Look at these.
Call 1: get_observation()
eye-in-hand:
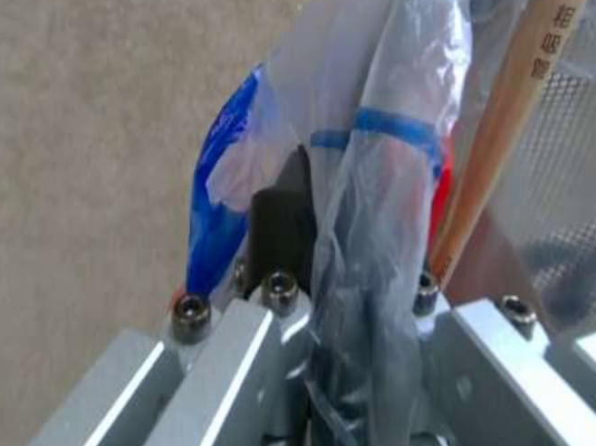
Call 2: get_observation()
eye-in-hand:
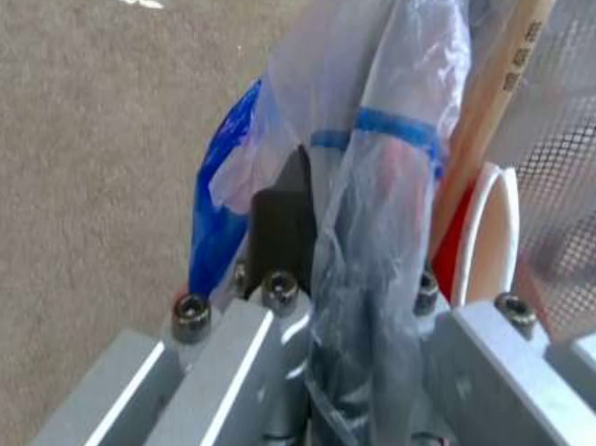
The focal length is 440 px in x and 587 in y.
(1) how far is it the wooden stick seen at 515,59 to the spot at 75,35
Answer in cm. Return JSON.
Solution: {"value_cm": 41.9}
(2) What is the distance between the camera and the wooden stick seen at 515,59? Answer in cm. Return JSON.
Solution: {"value_cm": 14.7}
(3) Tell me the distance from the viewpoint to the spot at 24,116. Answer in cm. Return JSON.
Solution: {"value_cm": 39.3}
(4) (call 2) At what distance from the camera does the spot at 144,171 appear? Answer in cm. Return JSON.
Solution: {"value_cm": 44.0}
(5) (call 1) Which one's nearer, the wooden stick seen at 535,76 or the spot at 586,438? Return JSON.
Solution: {"value": "spot at 586,438"}
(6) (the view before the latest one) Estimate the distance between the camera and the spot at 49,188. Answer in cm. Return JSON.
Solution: {"value_cm": 43.3}
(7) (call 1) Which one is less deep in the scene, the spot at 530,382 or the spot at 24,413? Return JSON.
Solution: {"value": "spot at 530,382"}
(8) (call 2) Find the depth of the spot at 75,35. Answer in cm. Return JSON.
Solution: {"value_cm": 42.7}
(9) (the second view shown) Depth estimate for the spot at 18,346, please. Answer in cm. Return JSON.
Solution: {"value_cm": 36.5}
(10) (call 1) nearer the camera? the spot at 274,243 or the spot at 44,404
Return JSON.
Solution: {"value": "spot at 274,243"}
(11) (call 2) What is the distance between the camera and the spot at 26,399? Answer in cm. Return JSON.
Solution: {"value_cm": 36.3}
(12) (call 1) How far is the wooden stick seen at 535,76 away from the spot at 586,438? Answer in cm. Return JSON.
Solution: {"value_cm": 9.0}
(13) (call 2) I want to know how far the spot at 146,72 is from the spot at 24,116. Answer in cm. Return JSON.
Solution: {"value_cm": 12.0}
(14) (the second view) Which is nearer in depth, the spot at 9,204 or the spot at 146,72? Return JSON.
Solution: {"value": "spot at 9,204"}
